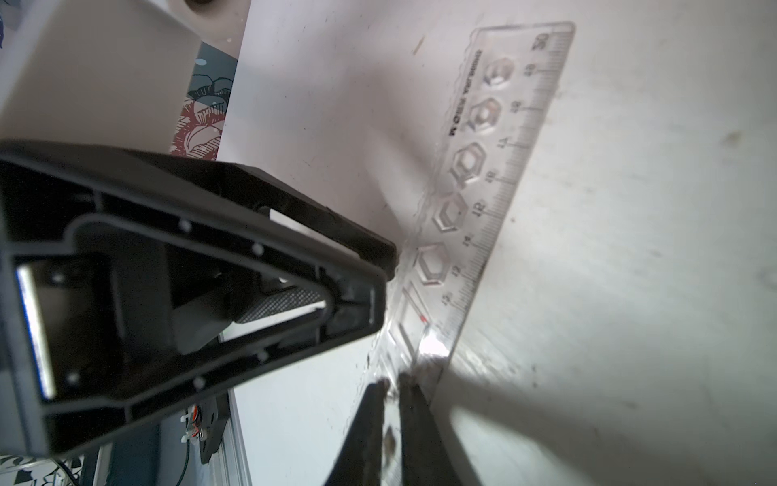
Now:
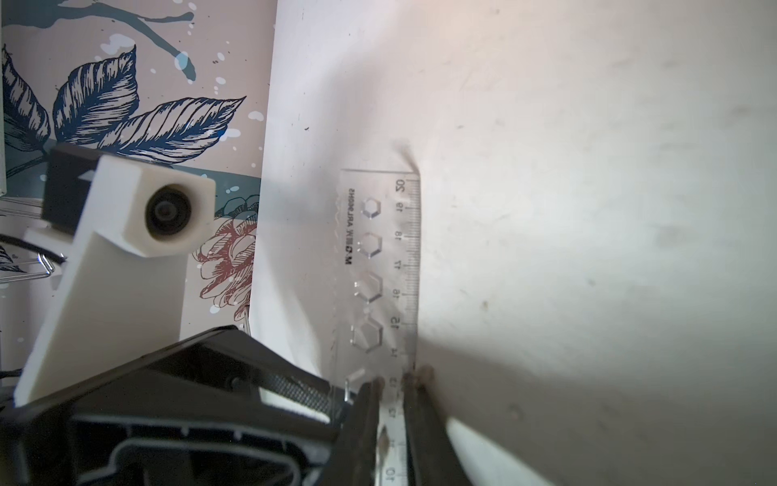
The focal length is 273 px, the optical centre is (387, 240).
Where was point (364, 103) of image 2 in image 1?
out of view
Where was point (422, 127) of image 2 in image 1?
out of view
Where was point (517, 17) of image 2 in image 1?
out of view
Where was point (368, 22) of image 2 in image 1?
out of view
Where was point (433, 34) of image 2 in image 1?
out of view
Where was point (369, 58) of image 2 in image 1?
out of view
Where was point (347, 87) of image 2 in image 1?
out of view
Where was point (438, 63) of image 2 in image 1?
out of view
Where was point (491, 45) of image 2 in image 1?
out of view
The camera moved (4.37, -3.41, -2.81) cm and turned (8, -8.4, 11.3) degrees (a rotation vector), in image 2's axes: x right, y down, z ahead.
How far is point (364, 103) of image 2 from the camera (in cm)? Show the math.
Match in image 1: out of view, so can't triangulate
Estimated depth ≈ 12.6 cm
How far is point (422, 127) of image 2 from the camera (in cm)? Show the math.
Match in image 1: out of view, so can't triangulate
Estimated depth ≈ 9.0 cm
